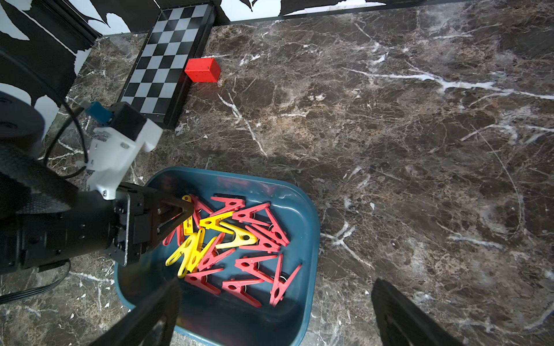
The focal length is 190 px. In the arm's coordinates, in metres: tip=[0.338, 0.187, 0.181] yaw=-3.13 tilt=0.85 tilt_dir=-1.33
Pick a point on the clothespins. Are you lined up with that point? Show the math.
Clothespins: at (239, 236)
Spot straight below the gripper: (307, 269)
Error right in the picture ≈ -0.091 m
Error up in the picture ≈ 0.037 m
Picture right, in the arm's axes = (cos(yaw), sin(yaw)) = (cos(-3.13), sin(-3.13)) = (-1.000, -0.012)
Picture up, in the arm's axes = (-sin(yaw), cos(yaw)) = (0.012, -1.000)
Move = error right × picture right + error up × picture up = -0.091 × (-1.000, -0.012) + 0.037 × (0.012, -1.000) = (0.091, -0.036) m
Goal = tip + move = (0.338, 0.187) + (0.091, -0.036) = (0.429, 0.151) m
Distance to move = √(0.091² + (-0.036)²) = 0.098 m
Lined up (within 0.02 m)? 0.098 ≥ 0.02, so no
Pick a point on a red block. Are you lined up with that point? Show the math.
Red block: at (202, 69)
Spot straight below the gripper: (307, 269)
Error right in the picture ≈ -0.176 m
Error up in the picture ≈ 0.317 m
Picture right, in the arm's axes = (cos(yaw), sin(yaw)) = (cos(-3.13), sin(-3.13)) = (-1.000, -0.012)
Picture up, in the arm's axes = (-sin(yaw), cos(yaw)) = (0.012, -1.000)
Move = error right × picture right + error up × picture up = -0.176 × (-1.000, -0.012) + 0.317 × (0.012, -1.000) = (0.180, -0.315) m
Goal = tip + move = (0.338, 0.187) + (0.180, -0.315) = (0.518, -0.128) m
Distance to move = √(0.180² + (-0.315)²) = 0.363 m
Lined up (within 0.02 m)? 0.363 ≥ 0.02, so no
